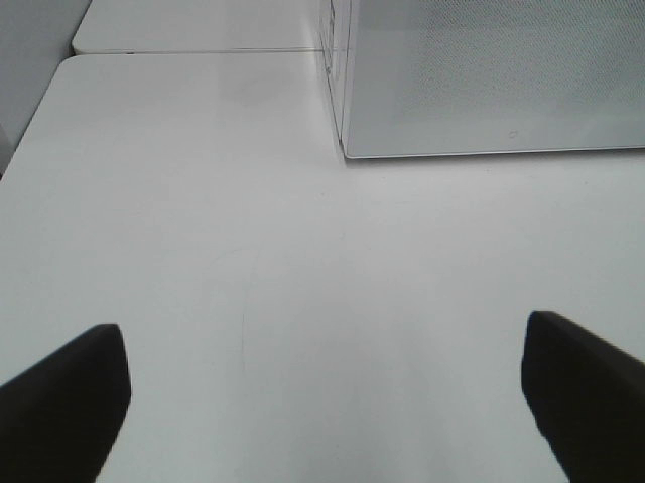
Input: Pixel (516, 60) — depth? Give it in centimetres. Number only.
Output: 46.0
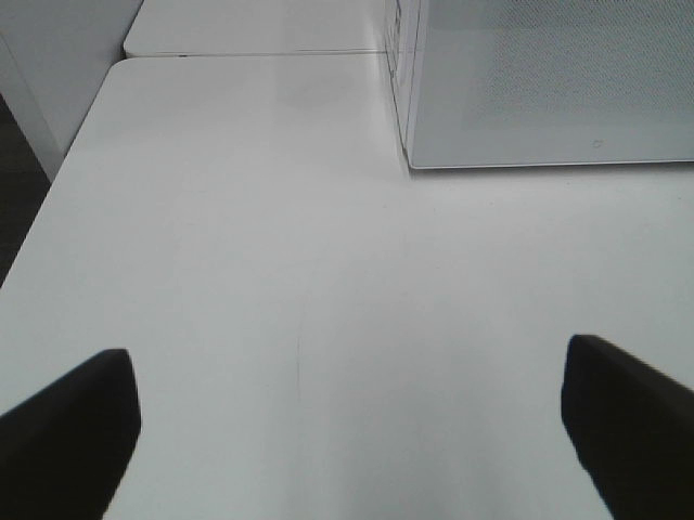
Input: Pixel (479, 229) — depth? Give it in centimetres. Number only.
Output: 48.6
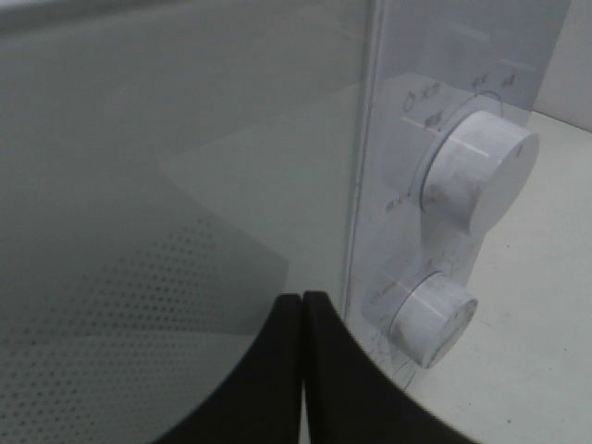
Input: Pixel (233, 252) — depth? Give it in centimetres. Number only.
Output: 10.5
